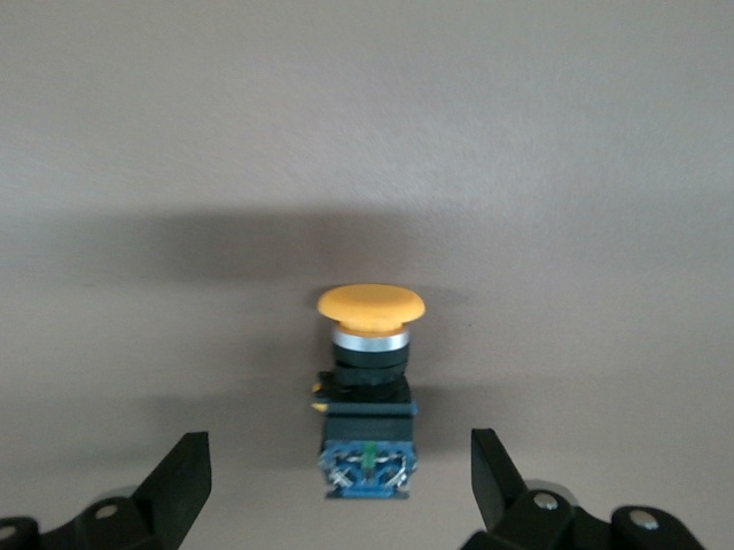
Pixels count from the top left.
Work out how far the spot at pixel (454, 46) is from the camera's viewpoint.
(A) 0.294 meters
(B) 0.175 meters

B

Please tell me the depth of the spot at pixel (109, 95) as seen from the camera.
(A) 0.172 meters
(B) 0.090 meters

A

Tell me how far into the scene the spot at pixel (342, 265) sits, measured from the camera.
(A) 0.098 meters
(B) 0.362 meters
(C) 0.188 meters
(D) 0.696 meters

C

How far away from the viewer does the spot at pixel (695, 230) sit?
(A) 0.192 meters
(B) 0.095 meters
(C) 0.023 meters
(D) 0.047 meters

A

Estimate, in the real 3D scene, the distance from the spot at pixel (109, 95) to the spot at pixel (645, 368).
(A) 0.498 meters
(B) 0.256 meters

B

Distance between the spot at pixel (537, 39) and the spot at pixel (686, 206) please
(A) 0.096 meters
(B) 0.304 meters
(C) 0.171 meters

A

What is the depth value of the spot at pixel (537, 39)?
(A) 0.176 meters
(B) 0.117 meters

A

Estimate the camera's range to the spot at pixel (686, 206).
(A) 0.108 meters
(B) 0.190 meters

B

